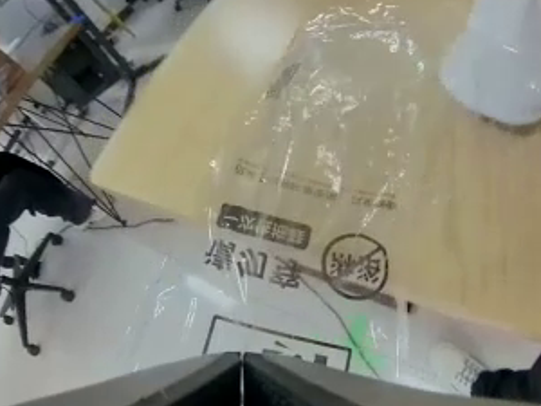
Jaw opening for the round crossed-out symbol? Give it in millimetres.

47 millimeters.

